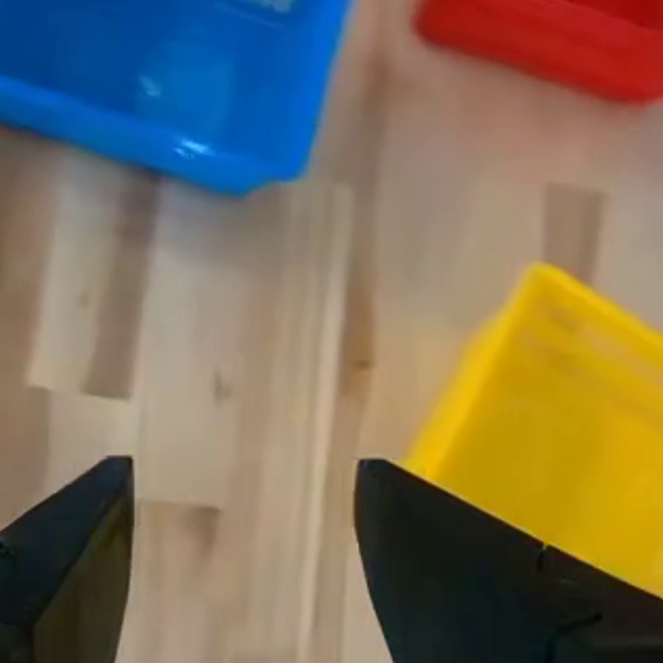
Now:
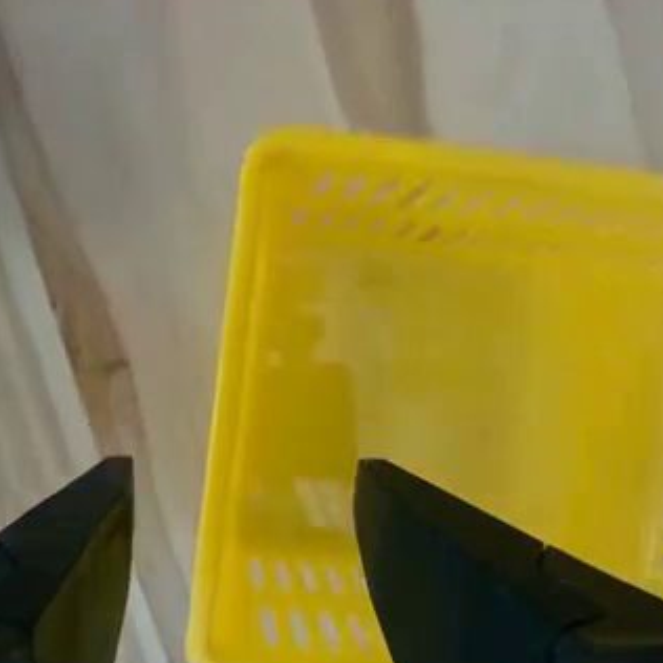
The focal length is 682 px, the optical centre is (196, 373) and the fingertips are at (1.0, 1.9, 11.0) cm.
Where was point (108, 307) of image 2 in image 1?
[373, 330]
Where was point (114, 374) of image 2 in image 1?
[362, 369]
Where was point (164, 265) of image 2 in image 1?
[414, 321]
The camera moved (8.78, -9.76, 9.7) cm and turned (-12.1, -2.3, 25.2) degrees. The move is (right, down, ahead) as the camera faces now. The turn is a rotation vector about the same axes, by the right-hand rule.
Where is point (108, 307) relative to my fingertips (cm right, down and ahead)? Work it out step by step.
Match in image 1: (373, 330)
Lens distortion: small
Corrected for the turn = (373, 330) rotated by (12.1, 2.3, -25.2) degrees = (341, 101)
Shift in x = 341 - 108 = 233 px
Pixels from centre = 341 - 196 = 145 px
Depth = (focal length * move right - pixels from centre * move ahead) / shift = (682 * 8.78 - 145 * 9.7) / 233 = (5987.96 - 1406.5) / 233 = 4581.46 / 233 = 19.7 cm
Right of the camera = (x - centre x) * depth / focal length = (108 - 196) * 19.7 / 682 = -2.5 cm
Down from the camera = (y - centre y) * depth / focal length = (307 - 373) * 19.7 / 682 = -1.9 cm
Offset = (right, down, depth) - fingertips = (-2.5, -1.9, 19.7) - (1.0, 1.9, 11.0) = (-3.5, -3.8, 8.7) cm
If I closed now, would that point be between the fingertips? no
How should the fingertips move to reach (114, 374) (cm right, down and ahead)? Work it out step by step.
Match in image 1: (362, 369)
Lens distortion: small
Corrected for the turn = (362, 369) rotated by (12.1, 2.3, -25.2) degrees = (346, 146)
Shift in x = 346 - 114 = 232 px
Pixels from centre = 346 - 196 = 150 px
Depth = (focal length * move right - pixels from centre * move ahead) / shift = (682 * 8.78 - 150 * 9.7) / 232 = (5987.96 - 1455) / 232 = 4532.96 / 232 = 19.5 cm
Right of the camera = (x - centre x) * depth / focal length = (114 - 196) * 19.5 / 682 = -2.3 cm
Down from the camera = (y - centre y) * depth / focal length = (374 - 373) * 19.5 / 682 = 0.0 cm
Offset = (right, down, depth) - fingertips = (-2.3, 0.0, 19.5) - (1.0, 1.9, 11.0) = (-3.3, -1.9, 8.5) cm
If I closed now, would that point be between the fingertips? no
